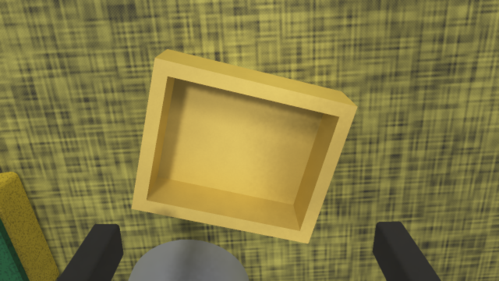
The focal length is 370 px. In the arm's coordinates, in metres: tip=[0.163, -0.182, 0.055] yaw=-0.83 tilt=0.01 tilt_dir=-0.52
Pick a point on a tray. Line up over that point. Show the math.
Tray: pixel (238, 147)
Going straight down, the gripper lands at: (245, 156)
Error right in the picture ≈ -0.003 m
Error up in the picture ≈ 0.006 m
Picture right, in the arm's axes = (cos(yaw), sin(yaw)) = (cos(-0.83), sin(-0.83)) = (0.675, -0.738)
Picture up, in the arm's axes = (-sin(yaw), cos(yaw)) = (0.738, 0.675)
Move = error right × picture right + error up × picture up = -0.003 × (0.675, -0.738) + 0.006 × (0.738, 0.675) = (0.002, 0.006) m
New position = tip + move = (0.163, -0.182) + (0.002, 0.006) = (0.165, -0.176) m
Length of the move = √(0.002² + 0.006²) = 0.006 m
Lined up already (within 0.02 m)? 0.006 < 0.02, so yes
